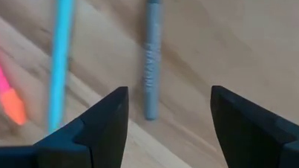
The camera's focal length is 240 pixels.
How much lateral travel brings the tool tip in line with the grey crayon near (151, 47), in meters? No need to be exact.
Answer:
left by 0.01 meters
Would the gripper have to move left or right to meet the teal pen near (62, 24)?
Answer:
left
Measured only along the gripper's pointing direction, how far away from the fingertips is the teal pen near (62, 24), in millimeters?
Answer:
50 millimeters
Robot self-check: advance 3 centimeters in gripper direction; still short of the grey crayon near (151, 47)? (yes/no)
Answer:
yes
